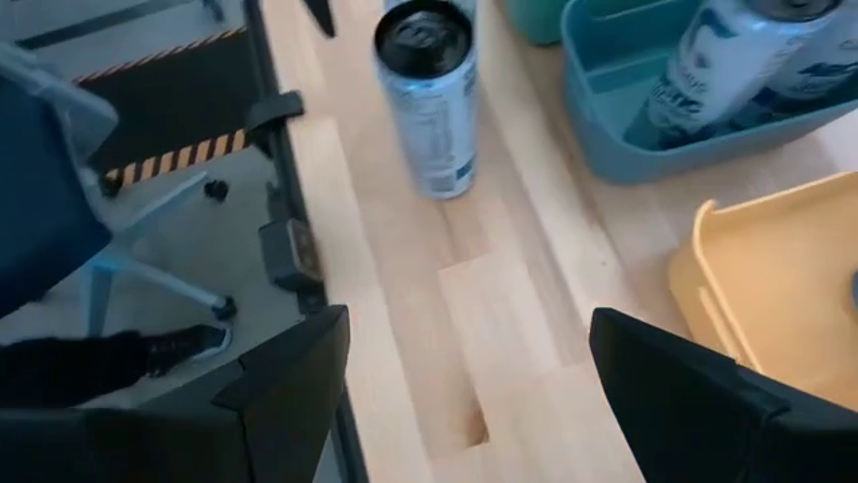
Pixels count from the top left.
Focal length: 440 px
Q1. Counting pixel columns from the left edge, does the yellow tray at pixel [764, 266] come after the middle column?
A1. Yes

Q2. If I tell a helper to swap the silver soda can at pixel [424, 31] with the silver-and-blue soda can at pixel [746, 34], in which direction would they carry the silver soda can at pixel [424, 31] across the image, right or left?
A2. Right

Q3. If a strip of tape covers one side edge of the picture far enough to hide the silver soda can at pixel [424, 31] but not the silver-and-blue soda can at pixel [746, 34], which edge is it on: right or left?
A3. Left

